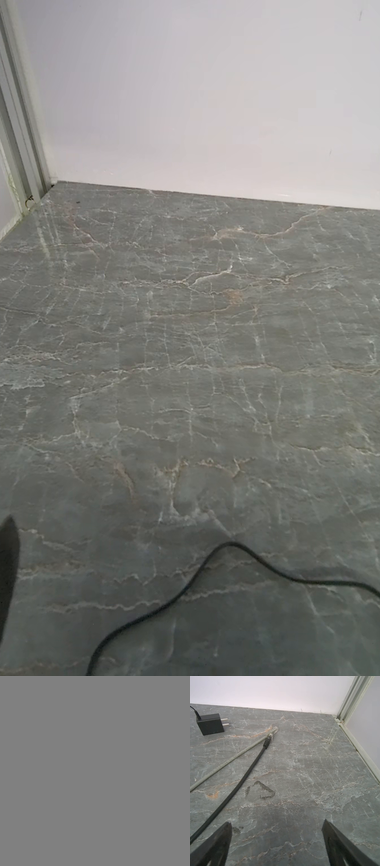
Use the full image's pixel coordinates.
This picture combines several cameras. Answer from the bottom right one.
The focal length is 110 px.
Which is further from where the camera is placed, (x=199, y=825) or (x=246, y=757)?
(x=246, y=757)

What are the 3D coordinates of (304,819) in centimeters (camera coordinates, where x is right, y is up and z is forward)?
(2.8, -6.8, 16.6)

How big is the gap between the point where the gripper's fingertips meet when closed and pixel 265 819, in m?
0.068

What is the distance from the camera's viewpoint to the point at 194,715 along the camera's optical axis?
0.939ft

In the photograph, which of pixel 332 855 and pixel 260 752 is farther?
pixel 260 752

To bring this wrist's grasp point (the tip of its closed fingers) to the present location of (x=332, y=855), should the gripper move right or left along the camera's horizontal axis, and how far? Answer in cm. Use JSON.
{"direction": "right", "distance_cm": 4.4}

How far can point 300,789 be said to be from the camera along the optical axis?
0.195m

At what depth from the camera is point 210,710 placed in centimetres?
31.2

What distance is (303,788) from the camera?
0.647 feet

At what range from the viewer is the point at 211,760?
0.666 ft

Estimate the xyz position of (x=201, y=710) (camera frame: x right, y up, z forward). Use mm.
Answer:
(-260, 176, 305)

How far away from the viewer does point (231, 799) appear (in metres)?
0.165

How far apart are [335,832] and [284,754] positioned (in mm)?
180

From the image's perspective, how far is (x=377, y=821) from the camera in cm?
18.2

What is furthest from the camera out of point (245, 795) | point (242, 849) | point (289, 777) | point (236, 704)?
point (236, 704)

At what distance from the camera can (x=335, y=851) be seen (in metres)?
0.085

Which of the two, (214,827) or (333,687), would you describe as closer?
(214,827)

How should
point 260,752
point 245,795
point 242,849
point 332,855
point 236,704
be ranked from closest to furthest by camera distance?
point 332,855 < point 242,849 < point 245,795 < point 260,752 < point 236,704

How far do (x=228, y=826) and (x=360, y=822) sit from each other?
0.189 m

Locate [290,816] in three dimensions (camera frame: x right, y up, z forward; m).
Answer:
(0.007, -0.065, 0.165)

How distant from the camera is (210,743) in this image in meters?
0.229

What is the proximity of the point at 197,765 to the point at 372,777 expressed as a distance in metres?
0.352

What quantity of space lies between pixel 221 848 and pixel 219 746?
209 millimetres

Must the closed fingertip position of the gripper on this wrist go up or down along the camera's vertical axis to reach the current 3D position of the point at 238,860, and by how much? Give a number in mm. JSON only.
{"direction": "down", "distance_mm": 52}

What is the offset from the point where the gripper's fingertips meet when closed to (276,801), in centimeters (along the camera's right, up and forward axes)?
(-0.7, 0.1, 8.0)

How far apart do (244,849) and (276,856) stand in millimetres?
41

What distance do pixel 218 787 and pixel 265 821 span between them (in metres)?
0.097
